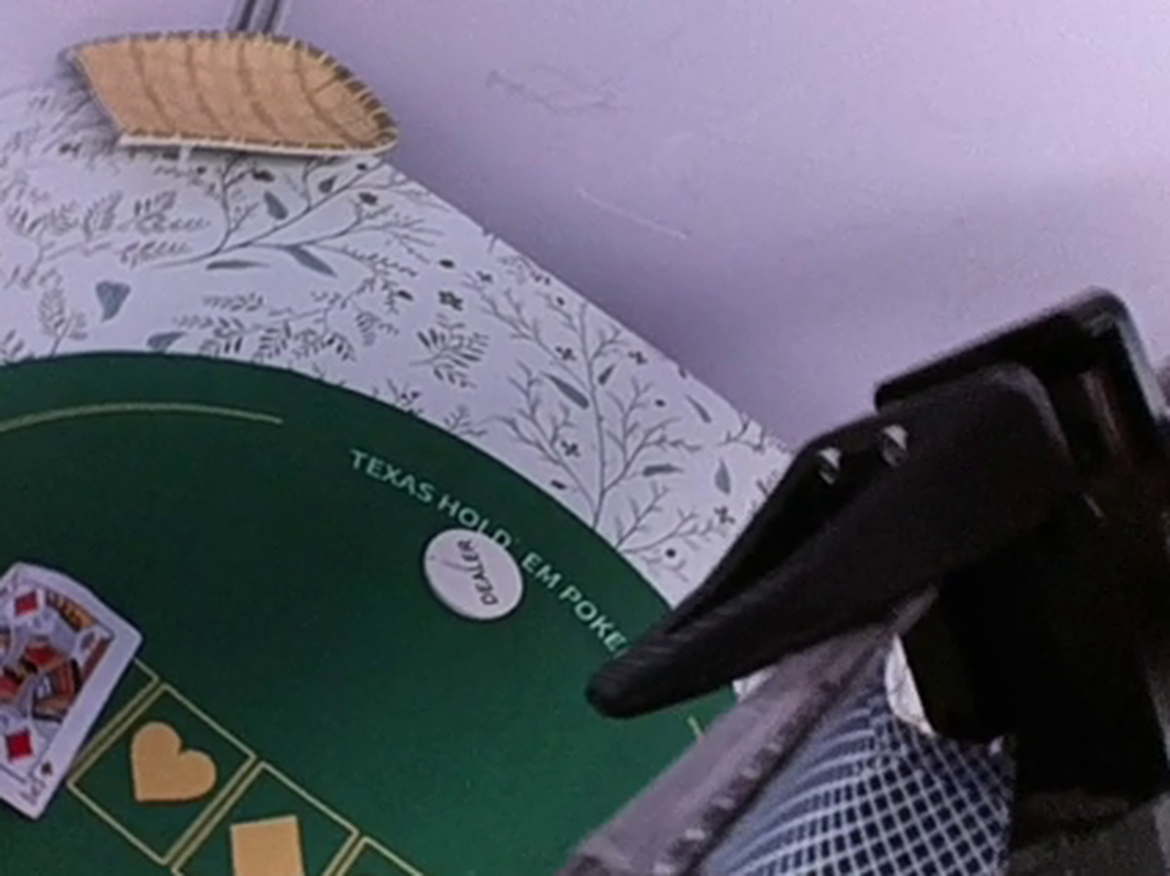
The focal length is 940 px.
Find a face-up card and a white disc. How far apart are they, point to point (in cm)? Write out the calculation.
Face-up card: at (17, 685), depth: about 29.3 cm
White disc: at (473, 578), depth: about 41.5 cm
Gap in the image plane: about 16.0 cm
Depth gap = 41.5 - 29.3 = 12.2 cm
Straight-line distance = sqrt(gap in the image plane^2 + depth gap^2) = sqrt(16.0^2 + 12.2^2) = 20.1 cm
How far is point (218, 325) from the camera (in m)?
0.47
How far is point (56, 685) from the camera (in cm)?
30.0
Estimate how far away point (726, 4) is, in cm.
55.3
